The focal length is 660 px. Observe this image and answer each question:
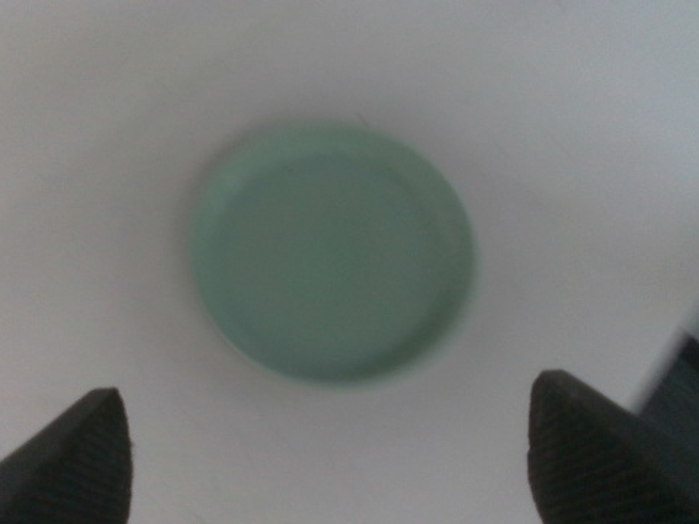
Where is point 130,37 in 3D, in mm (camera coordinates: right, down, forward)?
(-190, -195, 565)

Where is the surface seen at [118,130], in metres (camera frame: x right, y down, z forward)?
(-0.181, -0.104, 0.510)

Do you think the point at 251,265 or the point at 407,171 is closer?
the point at 251,265

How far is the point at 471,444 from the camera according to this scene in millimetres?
412

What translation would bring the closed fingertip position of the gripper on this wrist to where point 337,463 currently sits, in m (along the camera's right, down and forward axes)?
(-0.005, 0.091, 0.279)

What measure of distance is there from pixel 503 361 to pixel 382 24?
1.072 ft

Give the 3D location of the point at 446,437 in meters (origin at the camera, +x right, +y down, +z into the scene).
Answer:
(0.060, 0.109, 0.413)

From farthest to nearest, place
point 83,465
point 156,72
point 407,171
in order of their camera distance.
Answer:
1. point 156,72
2. point 407,171
3. point 83,465

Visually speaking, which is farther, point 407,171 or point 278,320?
point 407,171

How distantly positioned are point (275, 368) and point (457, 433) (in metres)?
0.120

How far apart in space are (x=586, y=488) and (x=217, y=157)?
44.1cm

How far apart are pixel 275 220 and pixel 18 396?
202 mm

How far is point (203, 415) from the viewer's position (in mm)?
403

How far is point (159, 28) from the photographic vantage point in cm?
57.3

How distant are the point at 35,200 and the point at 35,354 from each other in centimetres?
12.3

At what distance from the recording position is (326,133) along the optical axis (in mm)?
511

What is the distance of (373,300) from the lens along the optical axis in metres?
0.445

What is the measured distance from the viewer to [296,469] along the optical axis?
39.5cm

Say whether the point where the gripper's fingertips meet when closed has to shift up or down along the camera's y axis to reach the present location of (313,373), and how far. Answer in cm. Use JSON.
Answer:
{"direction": "down", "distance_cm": 3.9}

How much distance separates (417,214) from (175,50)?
0.259m

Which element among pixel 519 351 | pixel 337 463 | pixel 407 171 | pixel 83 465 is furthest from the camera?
pixel 407 171

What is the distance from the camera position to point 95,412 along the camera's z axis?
0.335 feet

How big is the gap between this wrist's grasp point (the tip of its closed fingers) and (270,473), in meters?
0.292

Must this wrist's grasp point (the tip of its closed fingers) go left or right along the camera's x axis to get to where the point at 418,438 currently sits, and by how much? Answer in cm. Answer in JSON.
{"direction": "right", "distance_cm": 4.5}

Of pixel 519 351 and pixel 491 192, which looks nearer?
pixel 519 351

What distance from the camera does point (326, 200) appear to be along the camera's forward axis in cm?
48.4

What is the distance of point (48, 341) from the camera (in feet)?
1.366
